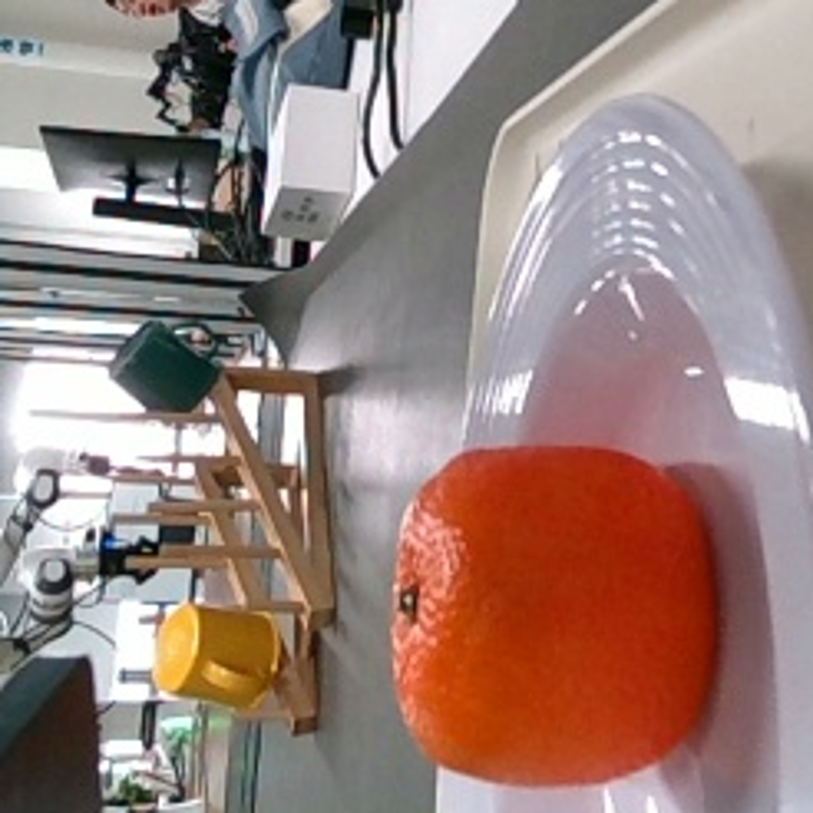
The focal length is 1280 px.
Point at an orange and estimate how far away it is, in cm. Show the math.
Pixel: (553, 629)
Opposite edges: (555, 447), (555, 784)
Size in the image = 784 - 447 = 337 px
Actual size: about 5.8 cm
Depth = focal length * actual size / size in the image = 1280 * 5.8 / 337 = 22.0 cm
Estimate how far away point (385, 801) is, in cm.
59.4
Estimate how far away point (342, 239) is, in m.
1.02
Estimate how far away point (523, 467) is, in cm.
23.2
